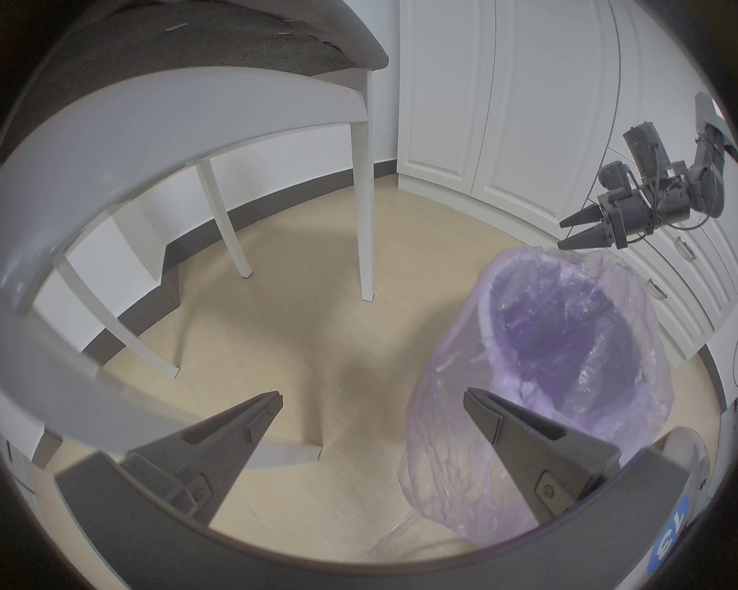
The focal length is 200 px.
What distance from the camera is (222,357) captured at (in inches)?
14.24

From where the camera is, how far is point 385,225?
0.695 m

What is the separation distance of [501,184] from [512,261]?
63.5 cm

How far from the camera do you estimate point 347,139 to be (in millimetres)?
817

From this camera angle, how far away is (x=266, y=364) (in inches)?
14.06

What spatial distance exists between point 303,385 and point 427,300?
32.6 cm

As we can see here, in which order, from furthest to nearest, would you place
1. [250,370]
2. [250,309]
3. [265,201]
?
1. [265,201]
2. [250,309]
3. [250,370]

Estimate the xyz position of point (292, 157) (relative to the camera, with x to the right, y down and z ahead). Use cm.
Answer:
(-32.2, -58.9, 71.0)

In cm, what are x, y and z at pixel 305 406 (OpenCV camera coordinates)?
(-10.8, 18.9, 30.7)

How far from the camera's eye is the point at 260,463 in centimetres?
11.6

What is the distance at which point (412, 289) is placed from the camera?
1.593ft

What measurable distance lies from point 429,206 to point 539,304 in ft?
2.341

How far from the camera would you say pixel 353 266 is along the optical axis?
21.40 inches

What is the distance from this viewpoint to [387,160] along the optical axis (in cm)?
105.3

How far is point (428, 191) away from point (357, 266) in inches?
23.43

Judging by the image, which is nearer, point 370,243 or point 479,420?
point 479,420

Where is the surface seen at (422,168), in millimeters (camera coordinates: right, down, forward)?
(242, -572, 783)

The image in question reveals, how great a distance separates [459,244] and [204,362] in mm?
781

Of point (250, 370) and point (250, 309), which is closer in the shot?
point (250, 370)

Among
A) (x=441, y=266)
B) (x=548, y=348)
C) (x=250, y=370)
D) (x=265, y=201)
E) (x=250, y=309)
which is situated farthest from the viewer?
(x=265, y=201)

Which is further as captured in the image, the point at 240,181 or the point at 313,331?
the point at 240,181

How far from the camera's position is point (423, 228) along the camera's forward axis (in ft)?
2.243

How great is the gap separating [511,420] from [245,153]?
933 mm
